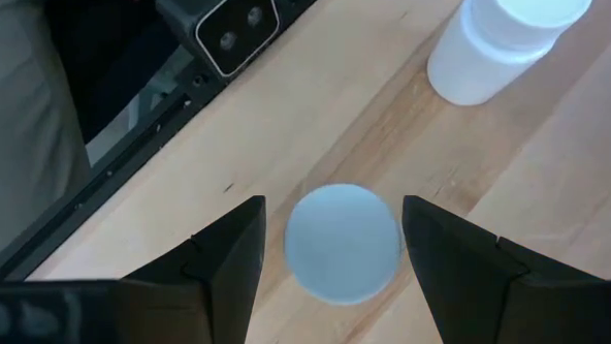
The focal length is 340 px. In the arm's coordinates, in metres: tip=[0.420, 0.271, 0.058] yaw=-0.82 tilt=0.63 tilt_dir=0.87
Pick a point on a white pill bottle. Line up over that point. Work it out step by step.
White pill bottle: pixel (523, 6)
Spot straight below the gripper: (341, 214)
Offset right in the picture ≈ 0.065 m
Offset up in the picture ≈ 0.069 m
Picture right, in the arm's axes = (cos(yaw), sin(yaw)) = (cos(-0.82), sin(-0.82)) = (0.682, -0.731)
Picture up, in the arm's axes = (-sin(yaw), cos(yaw)) = (0.731, 0.682)
Move = offset right × picture right + offset up × picture up = 0.065 × (0.682, -0.731) + 0.069 × (0.731, 0.682) = (0.095, 0.000) m
Goal = tip + move = (0.420, 0.271) + (0.095, 0.000) = (0.515, 0.271) m
Length of the move = √(0.095² + 0.000²) = 0.095 m
Lined up before the move (within 0.02 m)? 0.095 ≥ 0.02, so no
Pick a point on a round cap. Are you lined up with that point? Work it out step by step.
Round cap: pixel (343, 239)
Spot straight below the gripper: (341, 214)
Offset right in the picture ≈ 0.000 m
Offset up in the picture ≈ -0.008 m
Picture right, in the arm's axes = (cos(yaw), sin(yaw)) = (cos(-0.82), sin(-0.82)) = (0.682, -0.731)
Picture up, in the arm's axes = (-sin(yaw), cos(yaw)) = (0.731, 0.682)
Move = offset right × picture right + offset up × picture up = 0.000 × (0.682, -0.731) + (-0.008) × (0.731, 0.682) = (-0.006, -0.005) m
Goal = tip + move = (0.420, 0.271) + (-0.006, -0.005) = (0.414, 0.266) m
Length of the move = √((-0.006)² + (-0.005)²) = 0.008 m
Lined up (within 0.02 m)? 0.008 < 0.02, so yes
